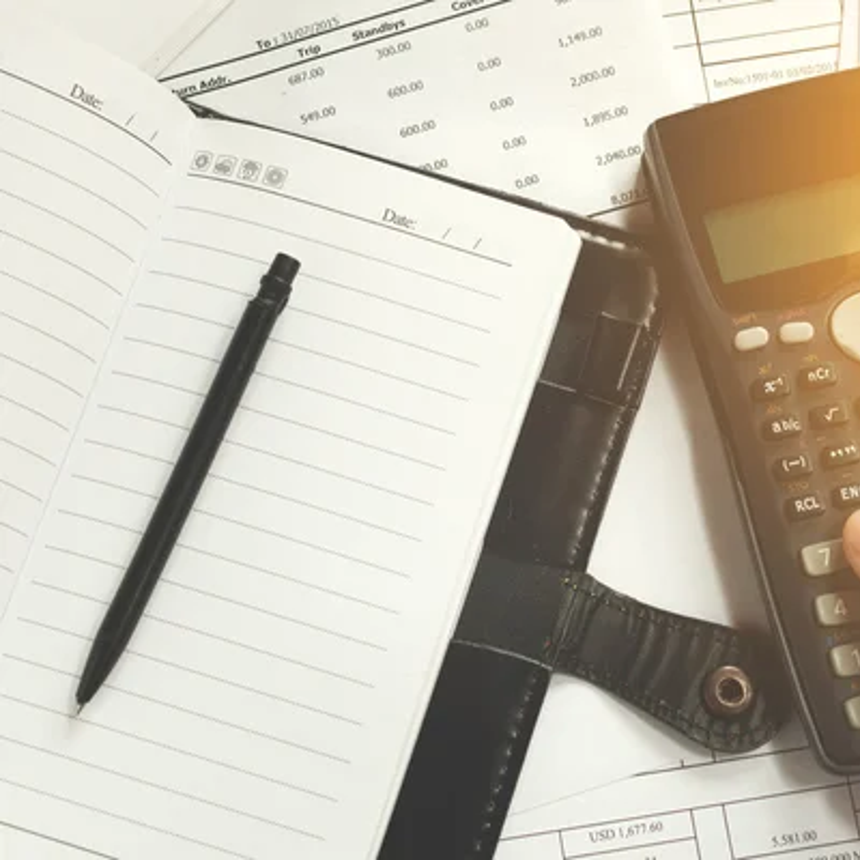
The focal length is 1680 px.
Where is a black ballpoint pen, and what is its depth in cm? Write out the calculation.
Pixel: (188, 474)
Edge pixels: (80, 706), (291, 259)
Span in pixels = sqrt((291 - 80)^2 + (706 - 259)^2) = 494 px
Physical span ≈ 11.4 cm
Depth = focal length * physical span / span in pixels = 1680 * 11.4 / 494 = 38.8 cm
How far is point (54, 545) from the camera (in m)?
0.387
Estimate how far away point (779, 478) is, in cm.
39.0
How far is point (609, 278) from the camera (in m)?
0.408
